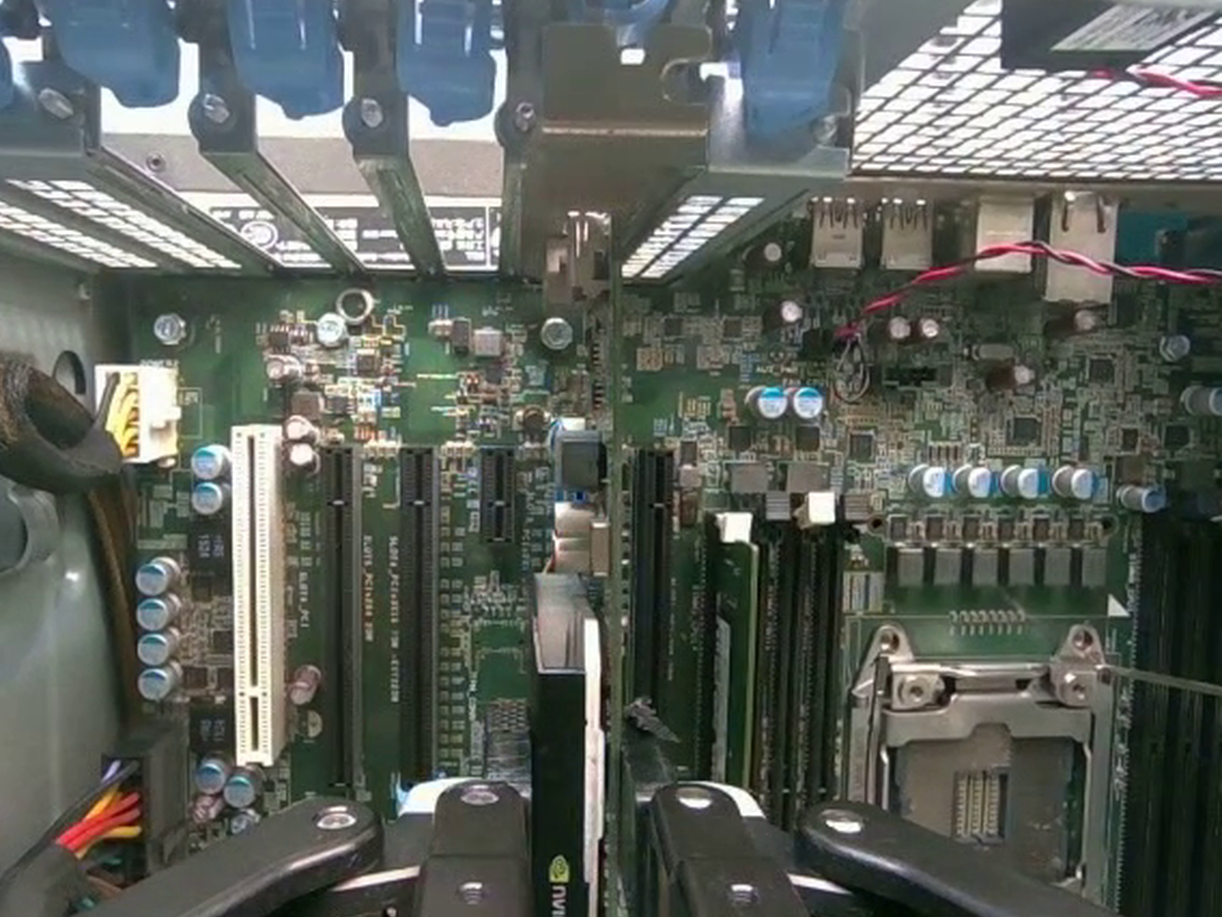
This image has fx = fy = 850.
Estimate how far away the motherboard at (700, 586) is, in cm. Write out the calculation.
Real span ~ 27.0 cm
Endpoints: (150, 645), (1141, 539)
Span in pixels = sqrt((1141 - 150)**2 + (645 - 539)**2) = 997 px
Distance from the camera = focal length * real span / span in pixels = 850 * 27.0 / 997 = 23.0 cm
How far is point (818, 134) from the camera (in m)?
0.114
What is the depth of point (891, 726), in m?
0.230
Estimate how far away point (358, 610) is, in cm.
22.5
